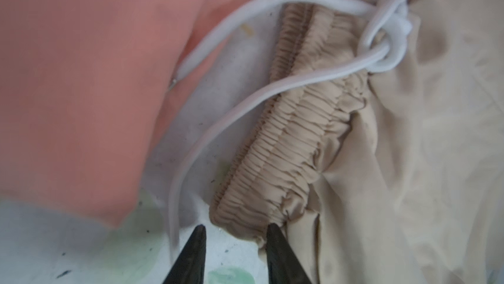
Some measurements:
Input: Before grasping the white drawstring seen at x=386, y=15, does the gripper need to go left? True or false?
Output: false
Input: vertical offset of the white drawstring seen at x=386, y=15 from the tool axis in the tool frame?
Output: up 8.9 cm
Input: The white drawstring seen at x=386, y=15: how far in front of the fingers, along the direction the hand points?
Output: approximately 3.0 cm
